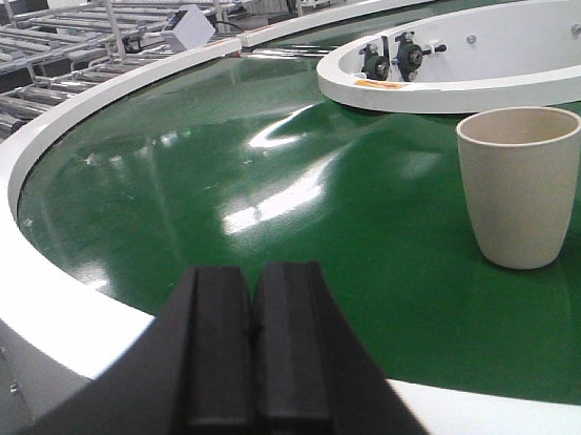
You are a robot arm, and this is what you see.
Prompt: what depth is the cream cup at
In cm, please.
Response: The cream cup appears at a camera distance of 33.9cm.

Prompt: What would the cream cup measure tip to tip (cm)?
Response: The overall length of the cream cup works out to 11.8cm.

